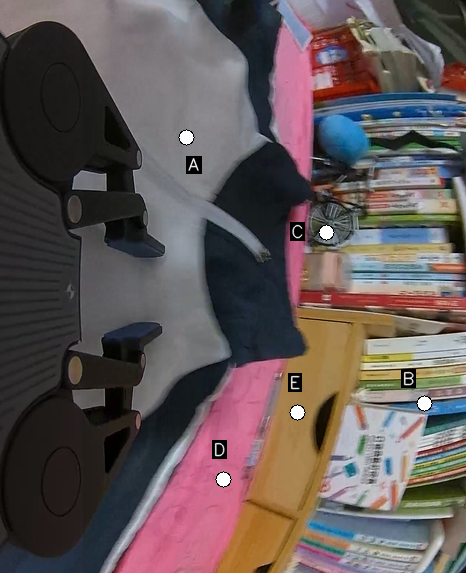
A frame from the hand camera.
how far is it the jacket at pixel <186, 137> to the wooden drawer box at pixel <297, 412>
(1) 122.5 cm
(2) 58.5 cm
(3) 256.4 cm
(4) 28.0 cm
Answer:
4
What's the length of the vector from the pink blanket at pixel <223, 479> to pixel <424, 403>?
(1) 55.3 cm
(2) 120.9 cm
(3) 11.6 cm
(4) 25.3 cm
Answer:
4
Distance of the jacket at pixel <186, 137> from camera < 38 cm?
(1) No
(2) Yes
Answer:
2
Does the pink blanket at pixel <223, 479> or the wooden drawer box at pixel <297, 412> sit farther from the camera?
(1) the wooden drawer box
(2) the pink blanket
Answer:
1
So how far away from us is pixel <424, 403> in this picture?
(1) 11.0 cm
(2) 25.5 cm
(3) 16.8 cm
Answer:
2
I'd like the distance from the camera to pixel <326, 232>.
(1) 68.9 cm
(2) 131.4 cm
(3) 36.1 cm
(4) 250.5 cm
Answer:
3
